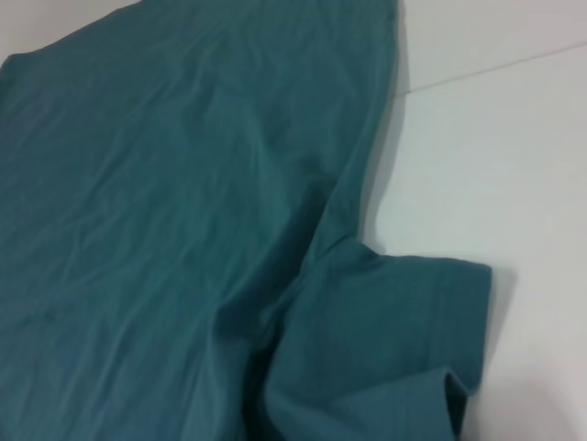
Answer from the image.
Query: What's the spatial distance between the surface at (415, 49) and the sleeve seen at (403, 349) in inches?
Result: 9
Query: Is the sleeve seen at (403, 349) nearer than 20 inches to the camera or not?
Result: yep
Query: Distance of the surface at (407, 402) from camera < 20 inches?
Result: yep
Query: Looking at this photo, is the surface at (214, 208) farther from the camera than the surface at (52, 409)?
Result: yep
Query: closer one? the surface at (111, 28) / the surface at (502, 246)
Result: surface at (502, 246)
